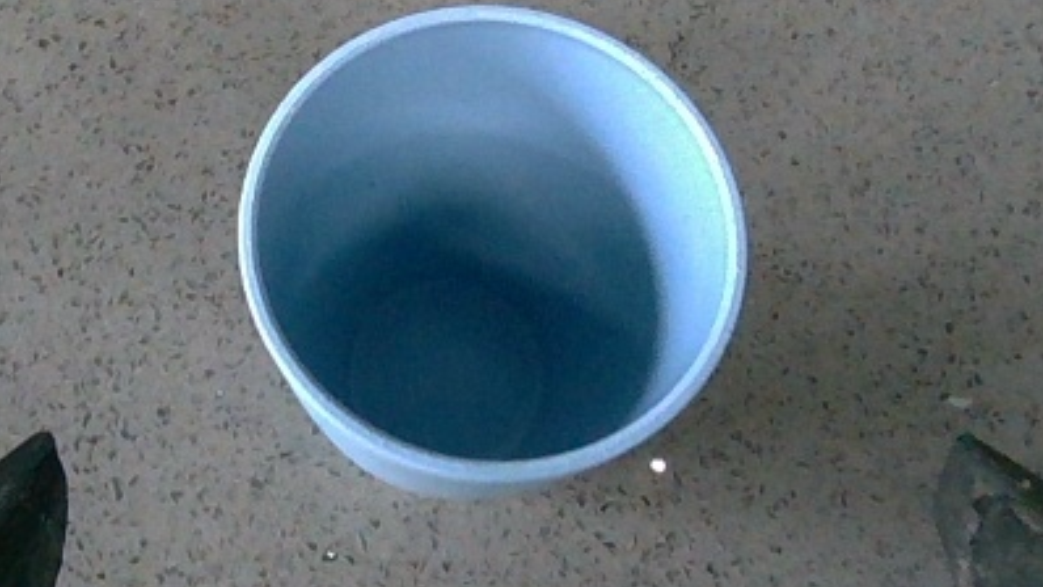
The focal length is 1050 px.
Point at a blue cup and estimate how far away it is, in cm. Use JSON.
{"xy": [491, 213], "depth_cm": 23.2}
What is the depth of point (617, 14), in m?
0.300
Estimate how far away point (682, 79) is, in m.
0.293
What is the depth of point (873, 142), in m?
0.287
